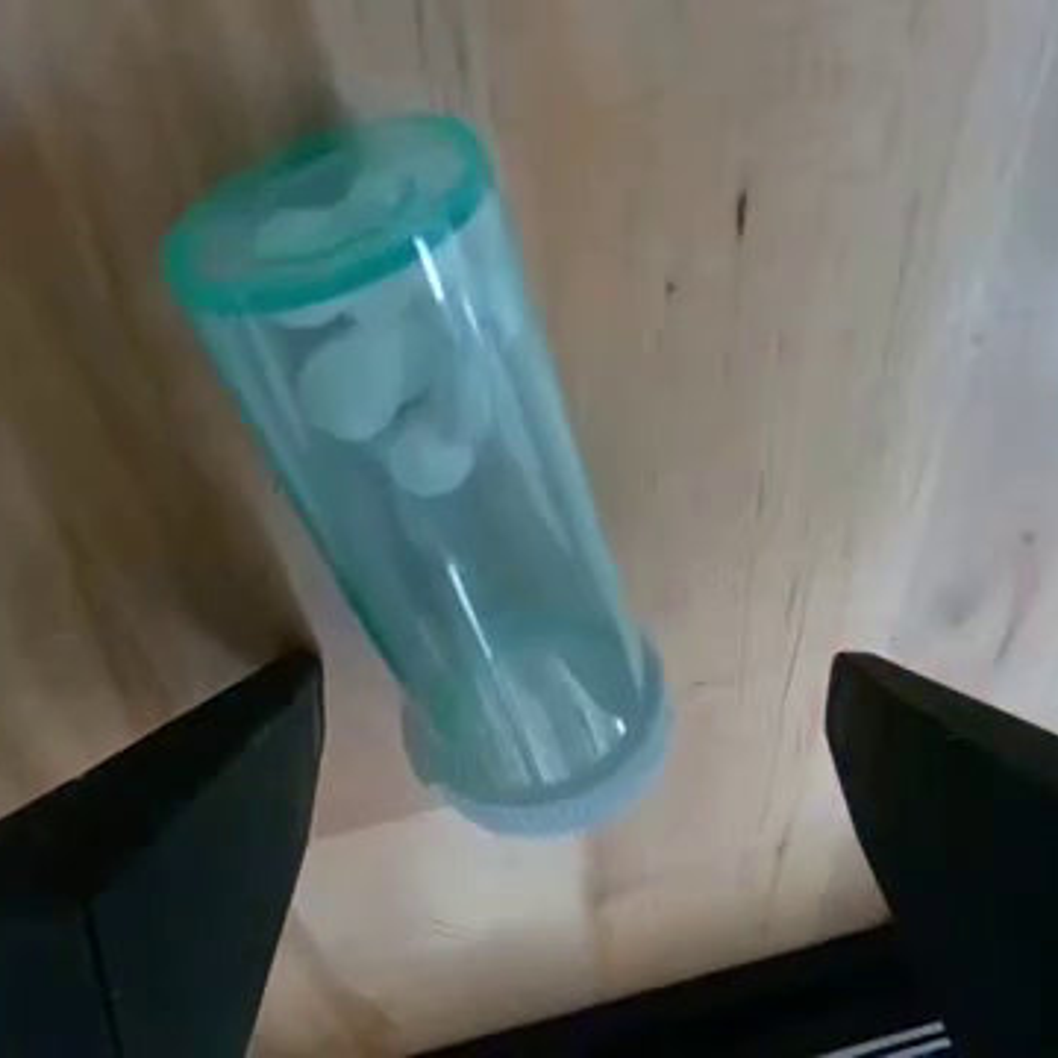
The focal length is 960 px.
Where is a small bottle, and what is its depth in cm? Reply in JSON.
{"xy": [342, 268], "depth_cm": 6.1}
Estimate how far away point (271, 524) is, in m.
0.09
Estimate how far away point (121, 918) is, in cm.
6.2
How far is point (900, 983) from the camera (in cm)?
18.7
